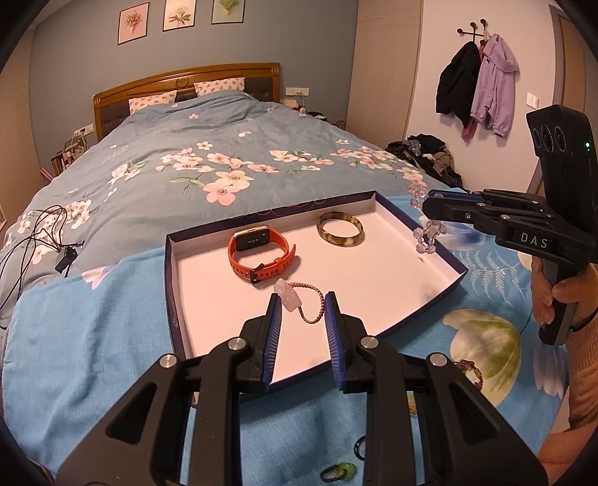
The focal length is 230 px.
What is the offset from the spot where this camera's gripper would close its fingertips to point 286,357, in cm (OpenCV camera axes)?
(-1.2, 5.9, 3.9)

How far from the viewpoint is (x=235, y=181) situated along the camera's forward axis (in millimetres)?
504

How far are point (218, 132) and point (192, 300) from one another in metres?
1.023

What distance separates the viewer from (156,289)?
20.4 cm

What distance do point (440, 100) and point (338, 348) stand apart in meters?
1.828

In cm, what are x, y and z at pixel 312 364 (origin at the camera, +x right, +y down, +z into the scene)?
(0.9, 9.9, 16.6)

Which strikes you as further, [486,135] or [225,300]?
[486,135]

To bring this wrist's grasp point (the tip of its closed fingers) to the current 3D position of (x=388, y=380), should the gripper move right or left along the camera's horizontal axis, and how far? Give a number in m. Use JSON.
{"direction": "right", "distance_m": 0.027}

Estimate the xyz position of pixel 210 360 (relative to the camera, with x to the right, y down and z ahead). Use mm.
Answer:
(-31, 41, 67)

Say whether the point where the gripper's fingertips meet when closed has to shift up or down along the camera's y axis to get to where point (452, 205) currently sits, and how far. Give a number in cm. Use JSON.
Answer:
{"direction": "up", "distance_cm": 6.2}

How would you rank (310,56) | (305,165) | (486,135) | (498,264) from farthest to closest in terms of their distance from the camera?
(310,56) > (486,135) > (305,165) > (498,264)

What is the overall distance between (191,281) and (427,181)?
781mm

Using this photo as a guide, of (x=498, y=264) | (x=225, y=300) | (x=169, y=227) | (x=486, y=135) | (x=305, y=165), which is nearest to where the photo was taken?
(x=225, y=300)

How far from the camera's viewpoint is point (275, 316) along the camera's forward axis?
0.101 m

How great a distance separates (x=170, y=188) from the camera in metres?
0.438

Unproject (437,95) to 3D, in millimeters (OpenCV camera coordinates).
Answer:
(989, -1064, 1209)

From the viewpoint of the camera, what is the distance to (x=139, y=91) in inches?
50.29

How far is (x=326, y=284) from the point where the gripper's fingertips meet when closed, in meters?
0.105

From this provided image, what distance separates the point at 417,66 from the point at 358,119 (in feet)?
3.190

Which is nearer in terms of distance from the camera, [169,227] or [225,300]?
[225,300]

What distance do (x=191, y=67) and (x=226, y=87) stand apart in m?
0.468

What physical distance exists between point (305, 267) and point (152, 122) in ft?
5.405

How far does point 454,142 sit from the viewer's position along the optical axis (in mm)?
1323

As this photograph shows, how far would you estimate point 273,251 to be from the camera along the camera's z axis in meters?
0.262

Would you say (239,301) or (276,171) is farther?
(276,171)

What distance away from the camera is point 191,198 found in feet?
1.413

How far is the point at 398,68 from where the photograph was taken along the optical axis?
4.925 feet
